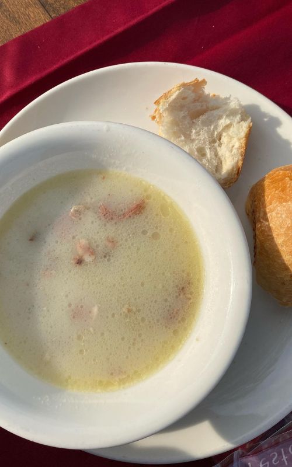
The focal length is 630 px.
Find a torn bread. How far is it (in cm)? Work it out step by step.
Position in the image: (205, 128)
Edge pixels: (169, 90), (241, 164)
Size in pixels = sqrt((241 - 169)^2 + (164 - 90)^2) = 103 px
True size ≈ 6.5 cm
Distance from the camera = focal length * true size / size in pixels = 630 * 6.5 / 103 = 39.8 cm
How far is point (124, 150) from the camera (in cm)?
35.3
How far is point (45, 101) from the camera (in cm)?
39.8
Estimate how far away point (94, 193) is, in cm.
37.6
